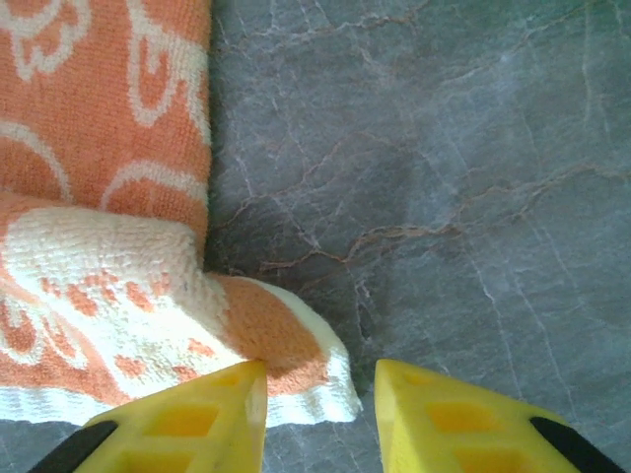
Is point (249, 381) more in the foreground than point (312, 431)? True or false?
true
What is the distance between the camera and point (595, 16)?
Its depth is about 8.7 centimetres.
I'd like the distance from the camera to point (570, 182).
It's about 9.2 centimetres away.
What's the distance to point (405, 91) from the camera position?
9.7 centimetres, roughly.
